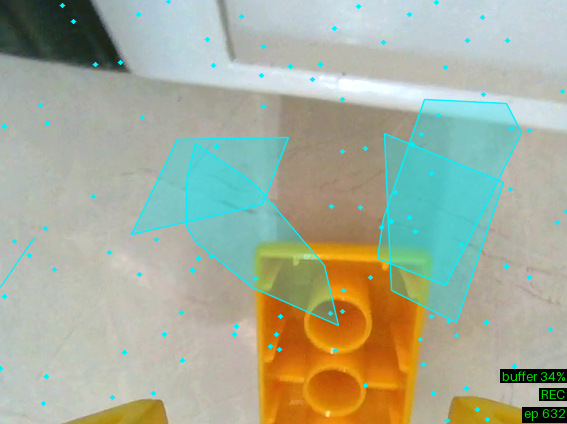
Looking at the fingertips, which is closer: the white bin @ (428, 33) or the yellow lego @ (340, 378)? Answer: The yellow lego.
